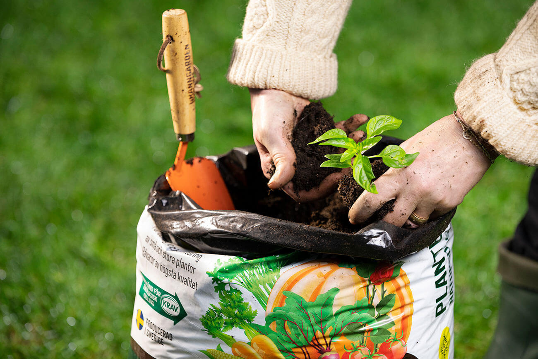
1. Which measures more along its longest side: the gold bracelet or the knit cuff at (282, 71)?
The knit cuff.
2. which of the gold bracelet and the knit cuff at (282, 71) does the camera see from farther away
The knit cuff.
